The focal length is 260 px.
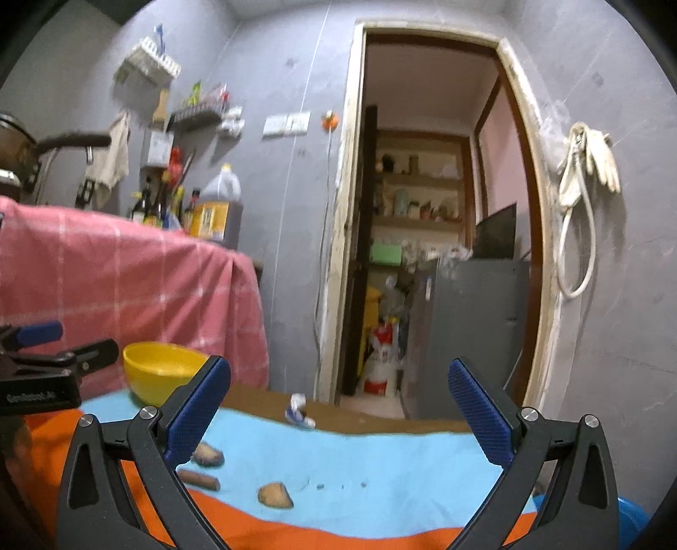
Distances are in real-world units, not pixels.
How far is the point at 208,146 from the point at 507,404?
114.1cm

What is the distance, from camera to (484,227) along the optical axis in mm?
1327

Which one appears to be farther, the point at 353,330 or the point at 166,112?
the point at 353,330

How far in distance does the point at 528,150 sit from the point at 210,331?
1.18 meters

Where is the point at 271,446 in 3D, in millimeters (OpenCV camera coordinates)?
(-71, 183, 242)

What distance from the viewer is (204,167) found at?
85.4cm

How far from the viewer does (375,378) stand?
1.55 m

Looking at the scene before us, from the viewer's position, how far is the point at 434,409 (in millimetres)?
1026

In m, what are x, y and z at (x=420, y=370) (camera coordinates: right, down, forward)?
(0.389, 0.406, 1.094)

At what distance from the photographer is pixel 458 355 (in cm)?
100.6

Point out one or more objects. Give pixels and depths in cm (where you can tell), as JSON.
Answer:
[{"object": "open doorway", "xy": [432, 254]}, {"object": "crumpled white-and-blue wrapper", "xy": [298, 409], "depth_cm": 28.6}, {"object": "yellow bowl", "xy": [163, 377], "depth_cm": 24.6}, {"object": "tan chunk", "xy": [275, 495], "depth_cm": 16.4}]

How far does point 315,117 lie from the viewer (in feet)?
2.54

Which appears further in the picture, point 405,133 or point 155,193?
point 405,133

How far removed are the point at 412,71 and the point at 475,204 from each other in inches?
43.89

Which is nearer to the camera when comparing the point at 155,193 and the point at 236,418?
the point at 236,418

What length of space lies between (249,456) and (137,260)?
32.3 centimetres

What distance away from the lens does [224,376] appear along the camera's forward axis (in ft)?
0.33

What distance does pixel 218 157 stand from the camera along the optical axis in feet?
2.77
